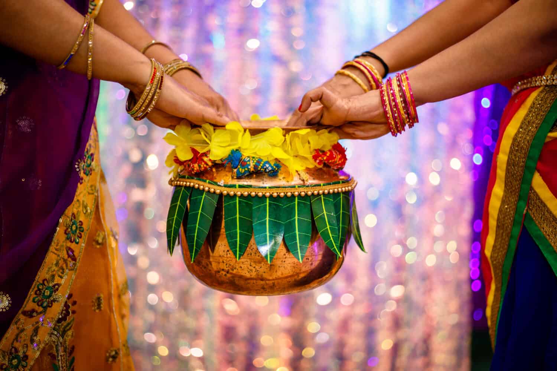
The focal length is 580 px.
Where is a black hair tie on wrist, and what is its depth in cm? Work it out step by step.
Pixel: (377, 58)
Endpoints: (364, 52), (388, 69)
Apparent size = sqrt((388 - 364)^2 + (69 - 52)^2) = 29 px
Real size: about 4.4 cm
Depth = focal length * real size / apparent size = 580 * 4.4 / 29 = 88.0 cm
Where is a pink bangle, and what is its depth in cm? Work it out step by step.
Pixel: (394, 106)
Endpoints: (388, 78), (400, 132)
Apparent size = sqrt((400 - 388)^2 + (132 - 78)^2) = 55 px
Real size: about 6.9 cm
Depth = focal length * real size / apparent size = 580 * 6.9 / 55 = 72.8 cm
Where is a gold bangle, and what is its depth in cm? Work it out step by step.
Pixel: (90, 51)
Endpoints: (89, 79), (92, 17)
Apparent size = sqrt((92 - 89)^2 + (79 - 17)^2) = 62 px
Real size: about 7.0 cm
Depth = focal length * real size / apparent size = 580 * 7.0 / 62 = 65.5 cm
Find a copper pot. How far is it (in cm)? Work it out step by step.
Pixel: (253, 261)
Endpoints: (186, 265), (348, 236)
Apparent size = sqrt((348 - 186)^2 + (265 - 236)^2) = 165 px
Real size: about 18.8 cm
Depth = focal length * real size / apparent size = 580 * 18.8 / 165 = 66.1 cm
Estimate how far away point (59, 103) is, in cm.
70.3
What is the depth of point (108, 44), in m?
0.666
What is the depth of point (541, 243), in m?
0.669
